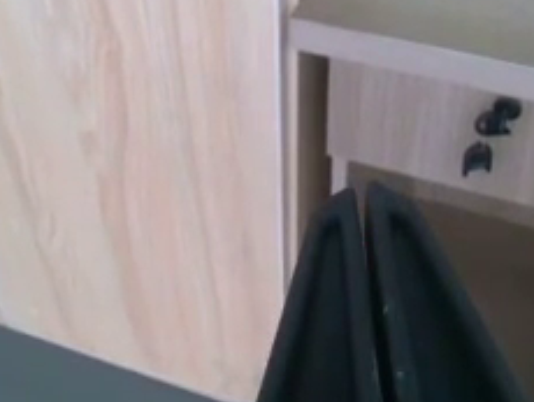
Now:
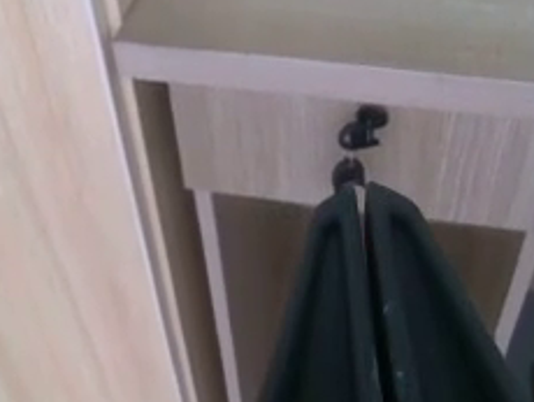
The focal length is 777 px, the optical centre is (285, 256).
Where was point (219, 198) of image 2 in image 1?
[354, 167]
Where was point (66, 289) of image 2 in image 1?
[202, 233]
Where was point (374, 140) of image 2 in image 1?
[506, 129]
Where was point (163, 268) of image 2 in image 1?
[292, 225]
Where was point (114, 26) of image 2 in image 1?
[292, 5]
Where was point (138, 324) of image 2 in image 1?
[260, 274]
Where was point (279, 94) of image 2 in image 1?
[426, 79]
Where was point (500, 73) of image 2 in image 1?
out of view
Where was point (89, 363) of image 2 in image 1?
[208, 305]
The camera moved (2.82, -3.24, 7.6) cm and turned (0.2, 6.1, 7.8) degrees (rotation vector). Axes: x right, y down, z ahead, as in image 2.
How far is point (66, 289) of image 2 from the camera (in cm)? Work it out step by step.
Match in image 1: (202, 233)
Lens distortion: small
Corrected for the turn = (202, 233) rotated by (-0.2, -6.1, -7.8) degrees = (115, 253)
Shift in x = 115 − 66 = 49 px
Pixels from centre = 115 − 285 = -170 px
Depth = (focal length × move right − pixels from centre × move ahead) / shift = (777 × 2.82 − (-170) × 7.6) / 49 = (2191.14 − (-1292)) / 49 = 3483.14 / 49 = 71.1 cm
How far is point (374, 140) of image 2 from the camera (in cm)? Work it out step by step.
Match in image 1: (506, 129)
Lens distortion: small
Corrected for the turn = (506, 129) rotated by (-0.2, -6.1, -7.8) degrees = (401, 112)
Shift in y = 112 − 140 = -28 px
Pixels from centre = 112 − 256 = -144 px
Depth = (focal length × move down − pixels from centre × move ahead) / shift = (777 × (-3.24) − (-144) × 7.6) / (-28) = (-2517.48 − (-1094.4)) / (-28) = -1423.08 / (-28) = 50.8 cm
